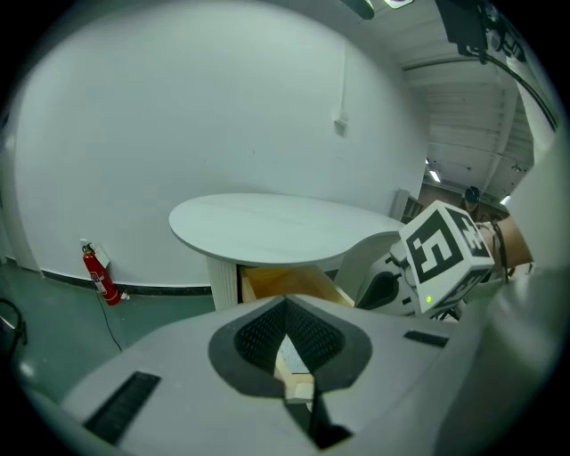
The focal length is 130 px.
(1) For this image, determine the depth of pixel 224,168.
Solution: I'd estimate 63.5cm.
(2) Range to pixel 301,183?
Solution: Around 82.8cm.
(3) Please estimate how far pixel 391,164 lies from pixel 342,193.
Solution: I'd say 76.9cm.
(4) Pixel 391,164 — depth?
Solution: Estimated at 109.2cm.
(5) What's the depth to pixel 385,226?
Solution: 51.8cm from the camera.
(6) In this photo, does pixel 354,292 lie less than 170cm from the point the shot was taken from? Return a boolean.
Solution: True
